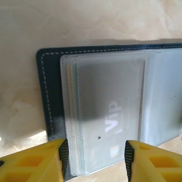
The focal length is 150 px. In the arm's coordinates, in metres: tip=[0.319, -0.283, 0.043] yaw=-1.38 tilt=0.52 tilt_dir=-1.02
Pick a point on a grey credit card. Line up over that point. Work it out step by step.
Grey credit card: pixel (109, 98)
Spot straight below the gripper: (84, 132)
Offset right in the picture: about 0.020 m
Offset up in the picture: about 0.024 m
Picture right, in the arm's axes = (cos(yaw), sin(yaw)) = (cos(-1.38), sin(-1.38)) = (0.190, -0.982)
Picture up, in the arm's axes = (-sin(yaw), cos(yaw)) = (0.982, 0.190)
Move = offset right * picture right + offset up * picture up = 0.020 * (0.190, -0.982) + 0.024 * (0.982, 0.190) = (0.027, -0.015) m
Goal = tip + move = (0.319, -0.283) + (0.027, -0.015) = (0.346, -0.298) m
Distance to move = sqrt(0.027^2 + (-0.015)^2) = 0.031 m
Lined up to begin with (within 0.02 m)? 0.031 >= 0.02, so no
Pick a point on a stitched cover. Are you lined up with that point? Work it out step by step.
Stitched cover: pixel (47, 95)
Spot straight below the gripper: (84, 132)
Offset right in the picture: about -0.024 m
Offset up in the picture: about 0.030 m
Picture right, in the arm's axes = (cos(yaw), sin(yaw)) = (cos(-1.38), sin(-1.38)) = (0.190, -0.982)
Picture up, in the arm's axes = (-sin(yaw), cos(yaw)) = (0.982, 0.190)
Move = offset right * picture right + offset up * picture up = -0.024 * (0.190, -0.982) + 0.030 * (0.982, 0.190) = (0.025, 0.029) m
Goal = tip + move = (0.319, -0.283) + (0.025, 0.029) = (0.344, -0.254) m
Distance to move = sqrt(0.025^2 + 0.029^2) = 0.038 m
Lined up (within 0.02 m)? 0.038 >= 0.02, so no
